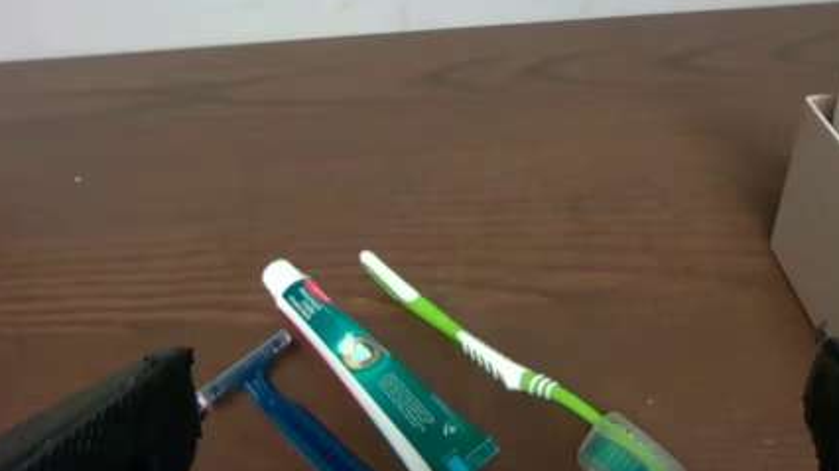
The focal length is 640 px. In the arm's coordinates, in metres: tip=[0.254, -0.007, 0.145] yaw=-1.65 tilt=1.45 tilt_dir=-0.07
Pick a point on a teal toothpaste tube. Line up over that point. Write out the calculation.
Teal toothpaste tube: at (442, 450)
Where the gripper would land: below the image
Error right in the image ≈ -0.023 m
Error up in the image ≈ 0.083 m
Image right, in the arm's axes = (cos(yaw), sin(yaw)) = (cos(-1.65), sin(-1.65)) = (-0.079, -0.997)
Image up, in the arm's axes = (-sin(yaw), cos(yaw)) = (0.997, -0.079)
Move = error right × image right + error up × image up = -0.023 × (-0.079, -0.997) + 0.083 × (0.997, -0.079) = (0.085, 0.016) m
New position = tip + move = (0.254, -0.007) + (0.085, 0.016) = (0.339, 0.009) m
Distance to move = √(0.085² + 0.016²) = 0.086 m
Lined up to begin with (within 0.02 m)? 0.086 ≥ 0.02, so no
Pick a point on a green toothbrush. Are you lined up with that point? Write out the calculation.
Green toothbrush: at (631, 466)
Where the gripper would land: below the image
Error right in the image ≈ 0.048 m
Error up in the image ≈ 0.072 m
Image right, in the arm's axes = (cos(yaw), sin(yaw)) = (cos(-1.65), sin(-1.65)) = (-0.079, -0.997)
Image up, in the arm's axes = (-sin(yaw), cos(yaw)) = (0.997, -0.079)
Move = error right × image right + error up × image up = 0.048 × (-0.079, -0.997) + 0.072 × (0.997, -0.079) = (0.068, -0.054) m
New position = tip + move = (0.254, -0.007) + (0.068, -0.054) = (0.322, -0.061) m
Distance to move = √(0.068² + (-0.054)²) = 0.087 m
Lined up (within 0.02 m)? 0.087 ≥ 0.02, so no
